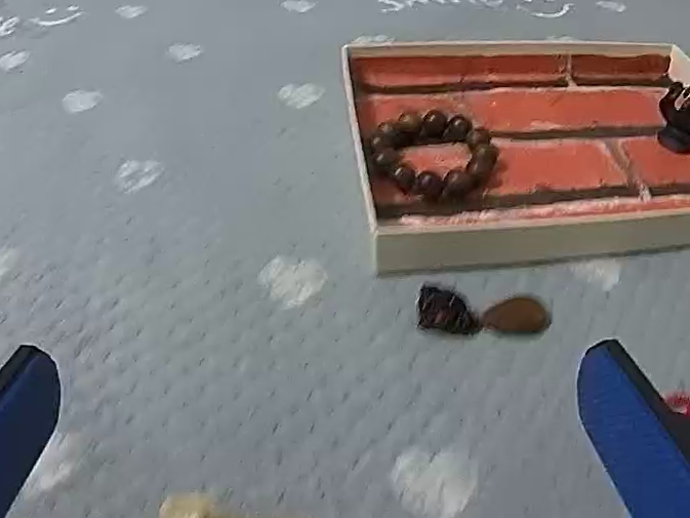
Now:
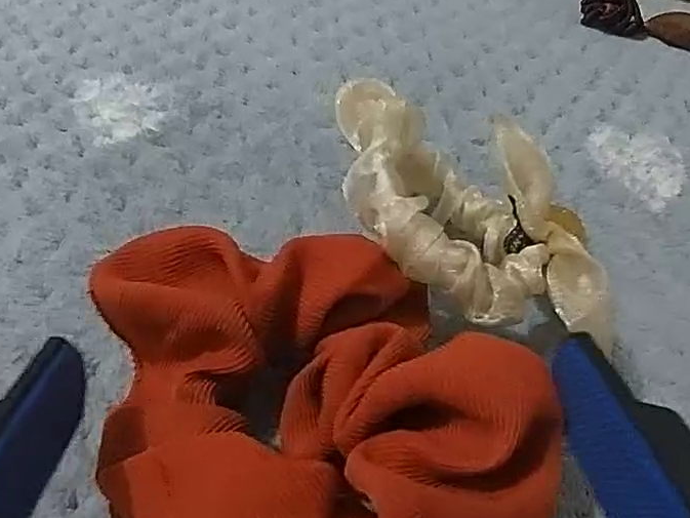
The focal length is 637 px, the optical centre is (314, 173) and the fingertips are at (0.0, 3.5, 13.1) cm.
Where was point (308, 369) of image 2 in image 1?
out of view
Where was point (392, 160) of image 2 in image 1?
out of view
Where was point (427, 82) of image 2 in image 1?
[265, 424]
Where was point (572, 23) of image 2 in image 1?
[409, 327]
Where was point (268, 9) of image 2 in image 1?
[148, 354]
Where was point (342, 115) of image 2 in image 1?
out of view
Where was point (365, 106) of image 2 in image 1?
out of view
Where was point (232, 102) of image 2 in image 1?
[119, 452]
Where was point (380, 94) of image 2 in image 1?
[188, 507]
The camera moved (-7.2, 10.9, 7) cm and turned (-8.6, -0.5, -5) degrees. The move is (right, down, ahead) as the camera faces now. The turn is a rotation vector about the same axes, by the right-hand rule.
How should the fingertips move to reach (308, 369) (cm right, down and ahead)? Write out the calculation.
In image 1: out of view, so can't triangulate
Estimated depth ≈ 12.6 cm
Right of the camera = (x - centre x) * depth / focal length = (308 - 314) * 12.6 / 637 = -0.1 cm
Down from the camera = (y - centre y) * depth / focal length = (369 - 173) * 12.6 / 637 = 3.9 cm
From the fingertips = (right, down, depth) - fingertips = (-0.1, 3.9, 12.6) - (0.0, 3.5, 13.1) = (-0.1, 0.4, -0.5) cm
Would closing now pinch that exact spot? yes
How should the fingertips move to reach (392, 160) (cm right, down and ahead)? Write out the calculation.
In image 1: out of view, so can't triangulate
Estimated depth ≈ 14.7 cm
Right of the camera = (x - centre x) * depth / focal length = (392 - 314) * 14.7 / 637 = 1.8 cm
Down from the camera = (y - centre y) * depth / focal length = (160 - 173) * 14.7 / 637 = -0.3 cm
From the fingertips = (right, down, depth) - fingertips = (1.8, -0.3, 14.7) - (0.0, 3.5, 13.1) = (1.8, -3.8, 1.6) cm
Would closing now pinch that exact spot? no
